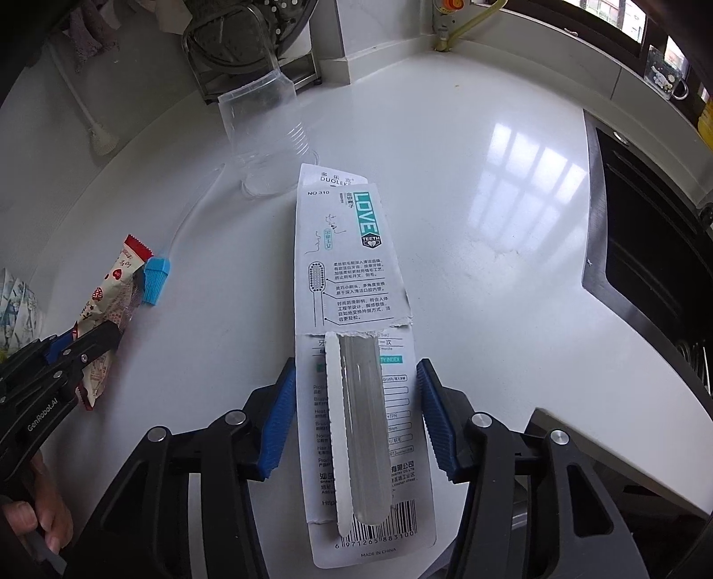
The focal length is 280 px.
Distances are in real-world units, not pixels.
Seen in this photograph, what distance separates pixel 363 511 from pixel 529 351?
0.407 feet

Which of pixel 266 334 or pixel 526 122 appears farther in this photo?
pixel 526 122

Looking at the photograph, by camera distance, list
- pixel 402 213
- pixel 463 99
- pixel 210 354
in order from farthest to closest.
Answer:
pixel 463 99 → pixel 402 213 → pixel 210 354

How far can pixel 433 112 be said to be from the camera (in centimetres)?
24.1

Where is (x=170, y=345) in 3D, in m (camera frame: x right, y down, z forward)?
(-0.132, 0.030, 0.159)

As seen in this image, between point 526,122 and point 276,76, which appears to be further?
point 526,122

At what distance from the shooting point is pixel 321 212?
15.3 cm

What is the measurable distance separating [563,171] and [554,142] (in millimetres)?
61

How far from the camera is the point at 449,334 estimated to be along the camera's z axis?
14.5cm

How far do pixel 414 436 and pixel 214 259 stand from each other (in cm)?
17.8

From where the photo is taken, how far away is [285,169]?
0.193 metres

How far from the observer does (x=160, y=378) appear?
0.149 meters

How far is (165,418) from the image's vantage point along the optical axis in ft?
0.452

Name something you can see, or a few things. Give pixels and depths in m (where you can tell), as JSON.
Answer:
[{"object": "torn white toothbrush package", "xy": [348, 276], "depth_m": 0.135}, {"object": "black sink", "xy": [655, 250]}]

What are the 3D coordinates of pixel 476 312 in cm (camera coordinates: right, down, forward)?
(6.9, 0.5, 14.9)

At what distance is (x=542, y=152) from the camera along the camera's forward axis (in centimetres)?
20.7

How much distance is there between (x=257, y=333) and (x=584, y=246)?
250 mm

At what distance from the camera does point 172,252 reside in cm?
19.4
